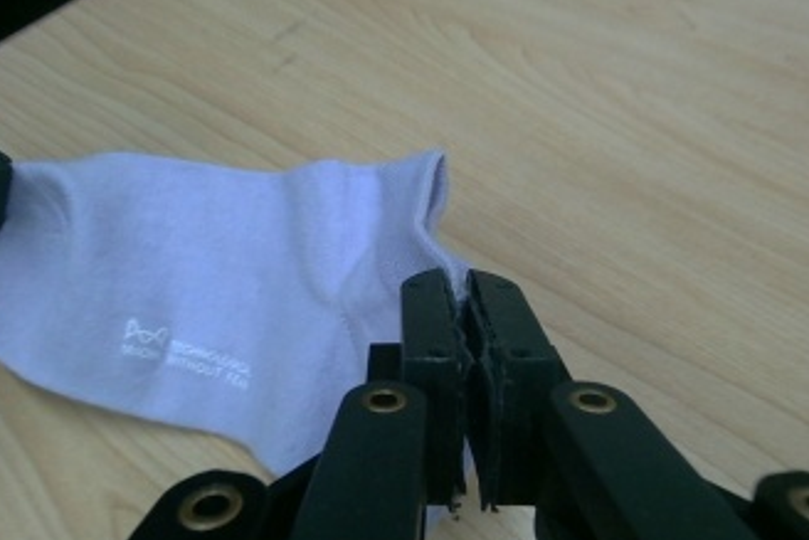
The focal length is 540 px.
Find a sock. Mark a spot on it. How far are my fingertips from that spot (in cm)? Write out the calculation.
Where the fingertips would meet: pixel (451, 311), depth: about 11.2 cm
Sock: pixel (176, 289), depth: about 16.5 cm
Forward = object depth - fingertip depth = 16.5 - 11.2 = 5.3 cm
Right of the fingertips: about -8.0 cm
Down from the fingertips: about -0.4 cm
Distance = sqrt(forward^2 + right^2 + down^2) = sqrt(5.3^2 + (-8.0)^2 + (-0.4)^2) = 9.6 cm
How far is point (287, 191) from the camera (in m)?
0.165
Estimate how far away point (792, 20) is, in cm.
22.6
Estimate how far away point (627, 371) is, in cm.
15.2
